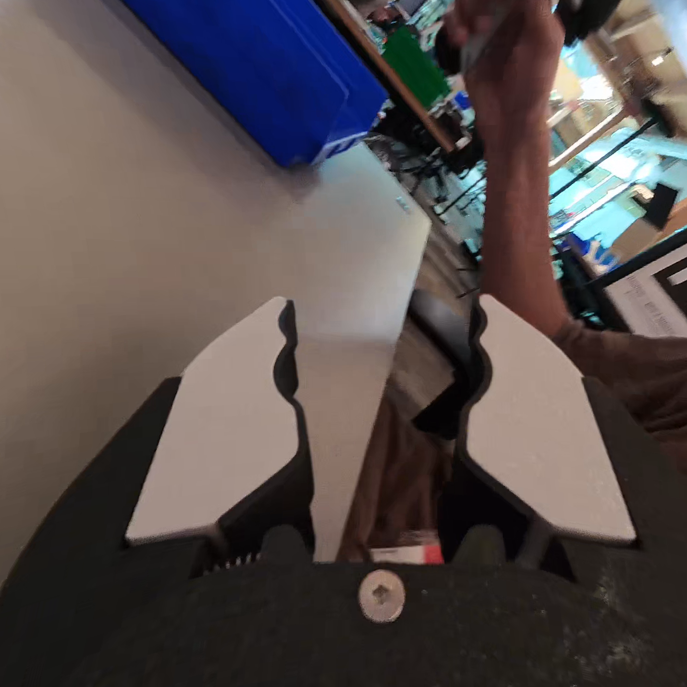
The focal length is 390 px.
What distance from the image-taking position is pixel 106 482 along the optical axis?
0.240 ft

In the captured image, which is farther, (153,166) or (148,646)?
(153,166)

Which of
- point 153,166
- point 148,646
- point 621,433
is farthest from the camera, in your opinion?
point 153,166

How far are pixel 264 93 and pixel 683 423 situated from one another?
1.544ft

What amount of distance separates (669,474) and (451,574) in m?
0.046

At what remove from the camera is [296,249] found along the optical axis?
1.116ft

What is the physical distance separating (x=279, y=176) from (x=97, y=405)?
29.4cm

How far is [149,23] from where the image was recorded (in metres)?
0.364

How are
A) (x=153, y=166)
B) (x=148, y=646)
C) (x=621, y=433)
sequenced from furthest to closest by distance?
1. (x=153, y=166)
2. (x=621, y=433)
3. (x=148, y=646)

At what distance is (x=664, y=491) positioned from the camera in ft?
0.199

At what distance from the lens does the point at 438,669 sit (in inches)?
1.71

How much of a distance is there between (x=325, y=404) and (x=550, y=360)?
0.183 m

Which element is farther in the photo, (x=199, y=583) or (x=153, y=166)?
(x=153, y=166)

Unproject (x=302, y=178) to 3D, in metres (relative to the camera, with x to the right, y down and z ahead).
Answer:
(-0.041, -0.182, 0.426)

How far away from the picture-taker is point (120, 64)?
310 mm

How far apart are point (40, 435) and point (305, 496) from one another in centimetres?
12.5

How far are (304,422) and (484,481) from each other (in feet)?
0.120

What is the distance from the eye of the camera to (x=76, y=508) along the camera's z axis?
7.0 cm

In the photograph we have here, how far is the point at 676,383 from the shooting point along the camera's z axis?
31.7cm

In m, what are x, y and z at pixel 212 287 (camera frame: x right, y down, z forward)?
(-0.078, -0.035, 0.249)

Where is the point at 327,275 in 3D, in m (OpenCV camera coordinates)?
(-0.012, -0.062, 0.350)

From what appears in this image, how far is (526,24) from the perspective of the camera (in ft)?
0.882
